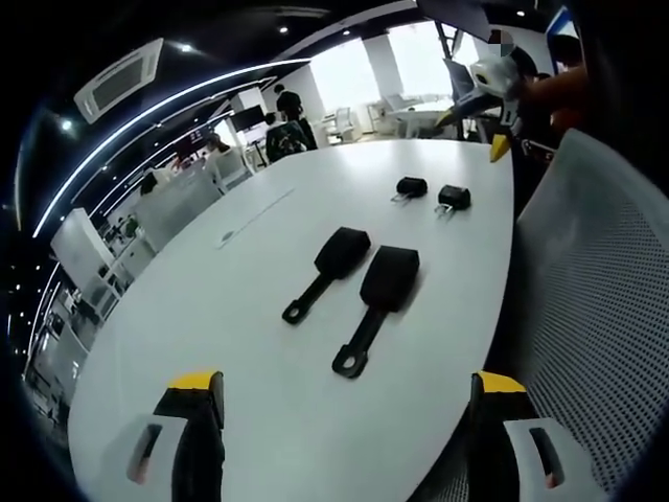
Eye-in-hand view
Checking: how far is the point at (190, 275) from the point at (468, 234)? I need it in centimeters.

Estimated: 56 centimeters.

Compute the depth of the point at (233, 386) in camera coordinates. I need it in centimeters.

Depth: 21 centimeters.

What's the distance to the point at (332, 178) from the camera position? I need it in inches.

22 inches, roughly.

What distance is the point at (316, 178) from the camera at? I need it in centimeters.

Close to 60 centimeters.

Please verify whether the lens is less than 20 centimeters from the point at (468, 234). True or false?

False.

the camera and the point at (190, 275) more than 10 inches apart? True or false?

True.

